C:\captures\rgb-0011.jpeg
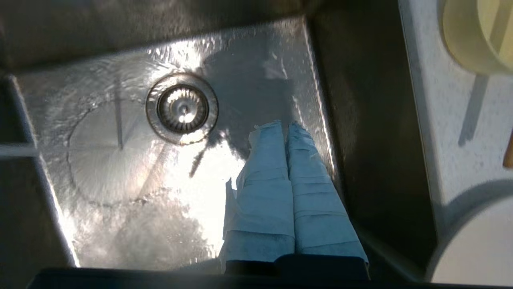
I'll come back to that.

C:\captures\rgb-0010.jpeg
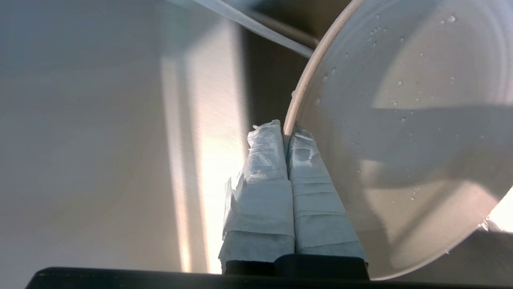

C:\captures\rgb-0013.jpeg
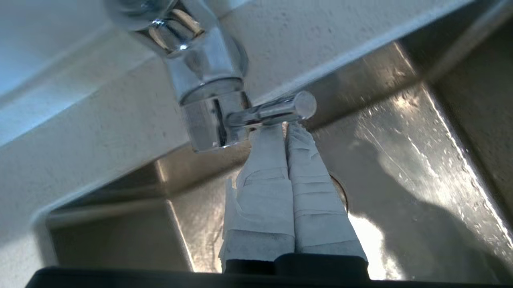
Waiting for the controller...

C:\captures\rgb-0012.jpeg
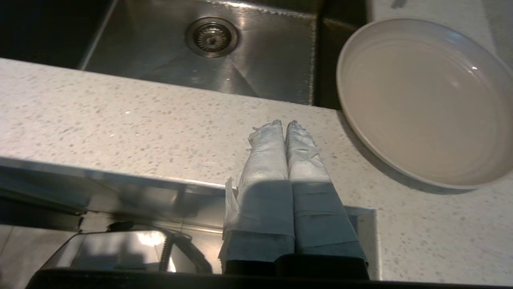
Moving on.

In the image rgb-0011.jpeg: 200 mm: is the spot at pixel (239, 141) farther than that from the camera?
yes
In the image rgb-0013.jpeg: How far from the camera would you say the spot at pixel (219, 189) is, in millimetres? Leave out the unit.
490
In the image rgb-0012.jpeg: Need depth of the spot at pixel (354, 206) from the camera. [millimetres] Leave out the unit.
240
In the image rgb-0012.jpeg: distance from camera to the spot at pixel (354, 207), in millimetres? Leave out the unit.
240
